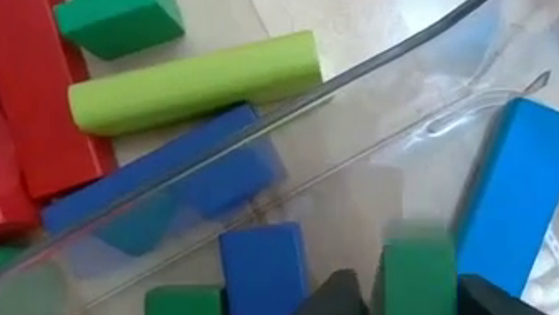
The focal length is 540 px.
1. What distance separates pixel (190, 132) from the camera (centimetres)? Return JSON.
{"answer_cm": 17.3}
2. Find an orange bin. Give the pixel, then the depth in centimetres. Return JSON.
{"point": null, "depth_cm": null}
